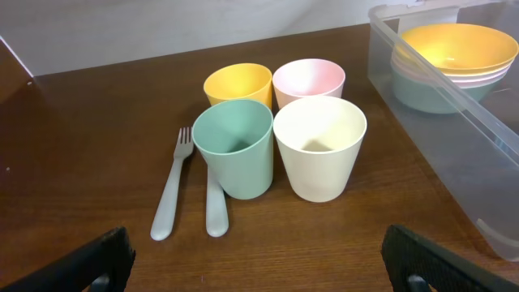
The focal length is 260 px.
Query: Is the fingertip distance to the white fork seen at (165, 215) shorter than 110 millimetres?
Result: No
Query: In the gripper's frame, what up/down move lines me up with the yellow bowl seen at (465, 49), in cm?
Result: 3.7 up
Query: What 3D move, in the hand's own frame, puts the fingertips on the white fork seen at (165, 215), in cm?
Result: 9.8 left; 11.1 down; 14.2 forward
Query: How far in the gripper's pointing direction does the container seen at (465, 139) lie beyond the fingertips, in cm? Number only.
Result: 12.2
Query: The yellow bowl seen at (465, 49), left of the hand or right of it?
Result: right
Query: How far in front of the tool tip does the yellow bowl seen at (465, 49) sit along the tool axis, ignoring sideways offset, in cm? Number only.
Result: 29.3
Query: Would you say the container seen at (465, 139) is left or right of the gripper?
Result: right
